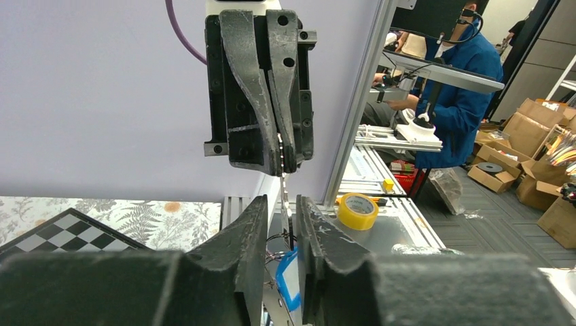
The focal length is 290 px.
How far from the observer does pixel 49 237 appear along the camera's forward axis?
596 mm

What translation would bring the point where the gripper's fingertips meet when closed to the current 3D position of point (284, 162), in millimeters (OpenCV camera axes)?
(0, -20, -12)

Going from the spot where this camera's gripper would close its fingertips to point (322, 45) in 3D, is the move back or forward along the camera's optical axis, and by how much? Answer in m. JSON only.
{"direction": "forward", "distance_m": 0.477}

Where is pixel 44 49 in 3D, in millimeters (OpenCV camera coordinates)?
(-479, -229, 565)

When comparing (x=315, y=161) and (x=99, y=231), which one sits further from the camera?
(x=315, y=161)

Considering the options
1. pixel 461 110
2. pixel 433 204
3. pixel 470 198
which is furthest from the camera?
pixel 470 198

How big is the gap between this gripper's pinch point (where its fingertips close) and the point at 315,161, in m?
0.642

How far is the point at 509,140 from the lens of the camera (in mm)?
3081

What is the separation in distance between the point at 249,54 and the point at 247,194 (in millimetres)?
673

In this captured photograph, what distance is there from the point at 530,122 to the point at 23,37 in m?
3.757

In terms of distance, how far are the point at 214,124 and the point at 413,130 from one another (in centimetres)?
124.0

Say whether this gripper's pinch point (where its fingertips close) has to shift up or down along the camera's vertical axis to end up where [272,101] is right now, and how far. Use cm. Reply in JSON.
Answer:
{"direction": "up", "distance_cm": 5.4}

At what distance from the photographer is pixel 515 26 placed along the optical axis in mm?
3599

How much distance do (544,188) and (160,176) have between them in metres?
2.950

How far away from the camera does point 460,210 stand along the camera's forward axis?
7.374 feet

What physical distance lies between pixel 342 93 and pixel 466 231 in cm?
192.9

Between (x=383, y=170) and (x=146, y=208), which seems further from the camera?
(x=383, y=170)

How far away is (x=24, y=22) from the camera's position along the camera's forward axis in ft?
1.765

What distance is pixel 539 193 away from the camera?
2.469 meters

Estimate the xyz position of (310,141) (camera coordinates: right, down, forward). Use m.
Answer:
(0.015, -0.018, 0.213)

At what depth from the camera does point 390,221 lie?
0.837 meters

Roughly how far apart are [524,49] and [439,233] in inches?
126.38

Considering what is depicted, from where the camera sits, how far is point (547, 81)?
12.683ft

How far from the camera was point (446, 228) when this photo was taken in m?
2.084

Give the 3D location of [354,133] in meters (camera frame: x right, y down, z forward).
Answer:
(0.161, -0.081, 0.726)

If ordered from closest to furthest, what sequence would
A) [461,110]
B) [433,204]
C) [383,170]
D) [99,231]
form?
[99,231] < [383,170] < [461,110] < [433,204]
